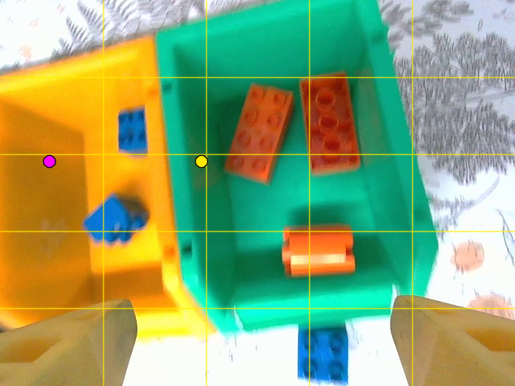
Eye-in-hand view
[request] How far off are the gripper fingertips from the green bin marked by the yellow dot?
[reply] 114 mm
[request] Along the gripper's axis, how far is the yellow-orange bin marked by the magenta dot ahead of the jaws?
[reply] 147 mm
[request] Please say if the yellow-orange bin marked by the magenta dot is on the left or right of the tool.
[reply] left
